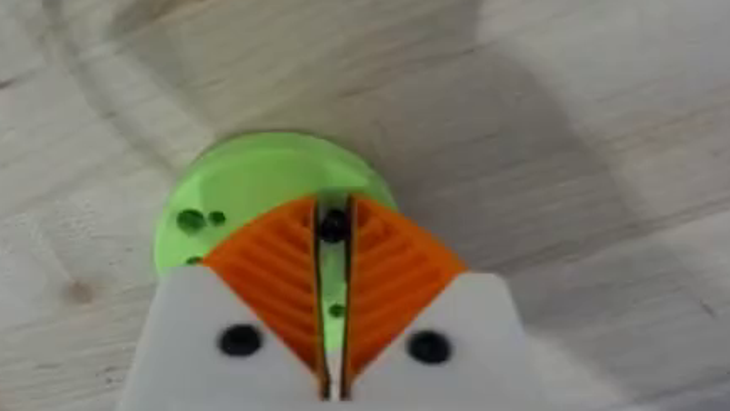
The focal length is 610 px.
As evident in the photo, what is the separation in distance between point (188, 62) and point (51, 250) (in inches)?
3.79

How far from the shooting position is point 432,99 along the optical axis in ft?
0.69

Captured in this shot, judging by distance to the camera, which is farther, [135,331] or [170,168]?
[135,331]

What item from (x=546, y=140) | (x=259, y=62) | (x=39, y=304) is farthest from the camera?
(x=39, y=304)

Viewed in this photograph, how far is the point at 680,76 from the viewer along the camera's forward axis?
21.2cm

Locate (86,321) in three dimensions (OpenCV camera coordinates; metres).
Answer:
(-0.115, 0.048, 0.248)

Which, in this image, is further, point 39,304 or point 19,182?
point 39,304

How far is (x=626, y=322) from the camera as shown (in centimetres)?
26.3

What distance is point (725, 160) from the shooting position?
228 mm

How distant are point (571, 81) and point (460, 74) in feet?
0.12

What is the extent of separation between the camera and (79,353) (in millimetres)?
256

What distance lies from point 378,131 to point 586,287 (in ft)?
0.36

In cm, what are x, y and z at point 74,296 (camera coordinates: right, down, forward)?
(-11.7, 3.7, 24.1)

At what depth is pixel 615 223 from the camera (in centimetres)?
23.9

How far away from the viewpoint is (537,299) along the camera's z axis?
25.5 cm

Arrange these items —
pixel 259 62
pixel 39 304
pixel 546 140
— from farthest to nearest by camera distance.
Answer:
pixel 39 304 → pixel 546 140 → pixel 259 62

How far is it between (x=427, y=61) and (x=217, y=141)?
77 mm

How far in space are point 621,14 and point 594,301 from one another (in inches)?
4.52

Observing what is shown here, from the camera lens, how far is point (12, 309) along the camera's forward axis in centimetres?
24.3

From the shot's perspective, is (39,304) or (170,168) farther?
(39,304)

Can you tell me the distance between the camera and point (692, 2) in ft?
0.66

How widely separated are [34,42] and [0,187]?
0.06 m

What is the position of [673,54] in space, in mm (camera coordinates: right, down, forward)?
(101, -50, 208)
